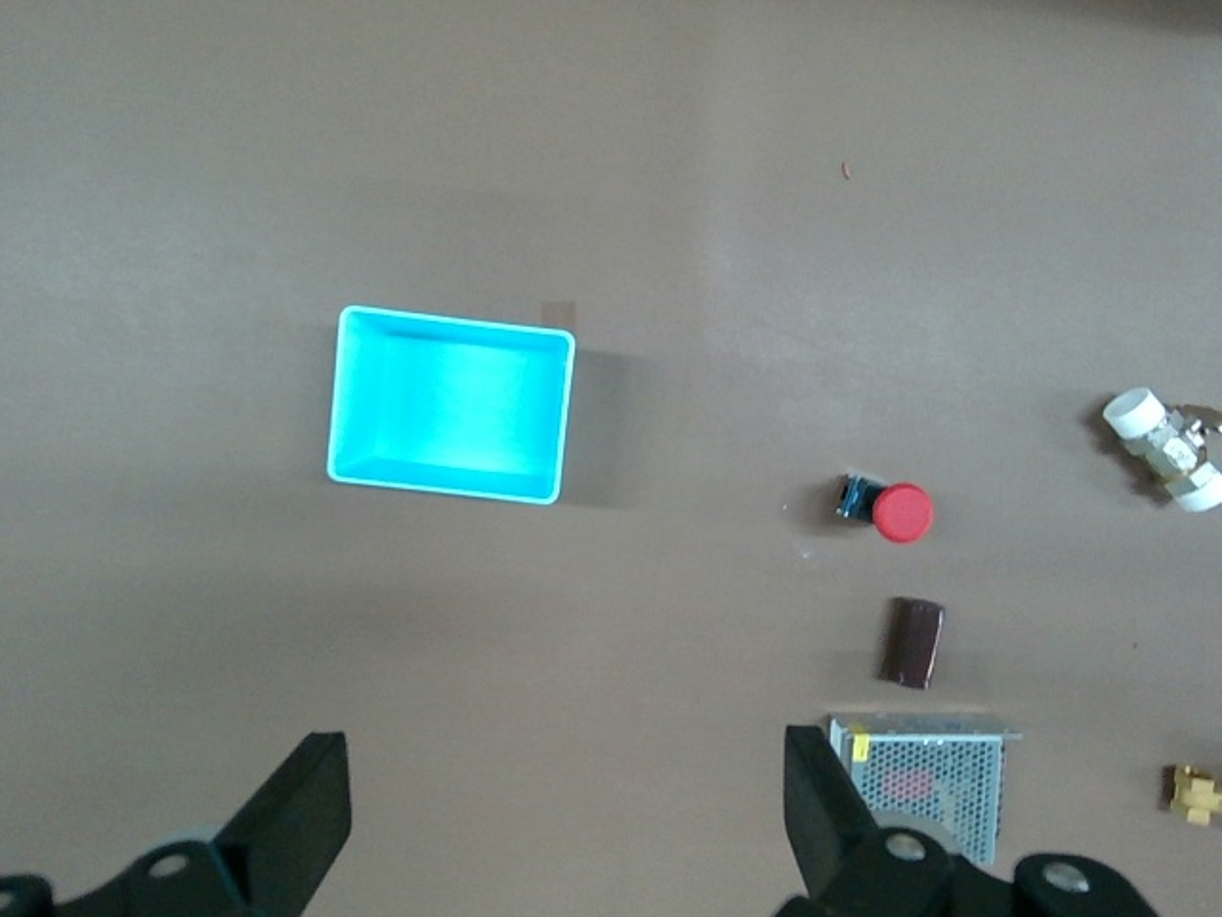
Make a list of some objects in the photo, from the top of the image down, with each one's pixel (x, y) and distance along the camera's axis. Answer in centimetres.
blue plastic tray: [424, 402]; 52.7 cm
metal valve: [1173, 442]; 51.3 cm
red emergency stop button: [904, 512]; 47.3 cm

